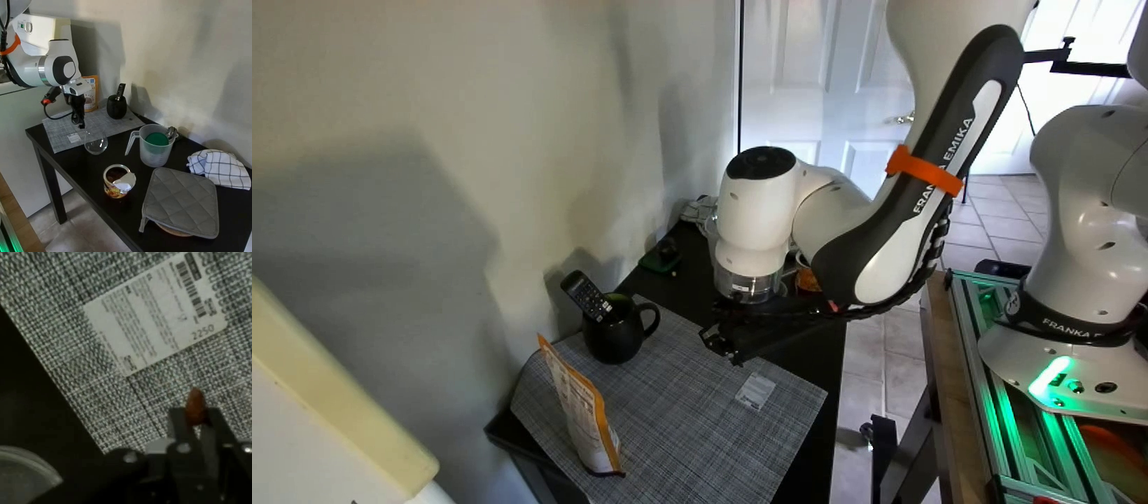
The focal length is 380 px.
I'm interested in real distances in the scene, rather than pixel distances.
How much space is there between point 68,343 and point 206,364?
0.248 feet

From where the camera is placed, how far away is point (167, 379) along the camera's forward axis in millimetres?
211

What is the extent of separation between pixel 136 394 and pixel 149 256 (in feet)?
0.244

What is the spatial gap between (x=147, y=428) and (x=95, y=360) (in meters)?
0.053

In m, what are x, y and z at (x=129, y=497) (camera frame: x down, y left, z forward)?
(0.037, -0.001, 0.116)

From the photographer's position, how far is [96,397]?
0.215 meters

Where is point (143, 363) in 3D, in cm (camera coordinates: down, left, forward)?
(-0.8, -1.0, 20.7)

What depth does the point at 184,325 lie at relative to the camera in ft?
0.650

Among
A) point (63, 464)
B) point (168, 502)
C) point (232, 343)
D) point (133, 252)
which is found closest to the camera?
point (168, 502)

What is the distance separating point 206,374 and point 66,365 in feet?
0.255

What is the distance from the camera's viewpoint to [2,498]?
0.197 m

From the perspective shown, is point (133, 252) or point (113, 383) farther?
point (113, 383)

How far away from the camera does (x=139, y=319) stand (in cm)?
19.6

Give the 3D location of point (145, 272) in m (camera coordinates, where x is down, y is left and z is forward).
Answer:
(-0.051, -0.009, 0.186)

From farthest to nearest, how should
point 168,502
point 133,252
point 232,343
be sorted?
point 232,343 > point 133,252 > point 168,502

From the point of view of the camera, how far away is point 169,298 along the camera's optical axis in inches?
7.55

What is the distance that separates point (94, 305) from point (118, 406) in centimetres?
6.0

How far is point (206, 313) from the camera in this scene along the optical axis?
0.642 feet

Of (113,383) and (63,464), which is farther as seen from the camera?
(63,464)

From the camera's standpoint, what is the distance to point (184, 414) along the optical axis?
0.537 ft

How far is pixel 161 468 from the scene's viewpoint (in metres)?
0.125

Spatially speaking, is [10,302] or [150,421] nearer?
[10,302]

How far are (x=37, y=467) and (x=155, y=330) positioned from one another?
9.9cm
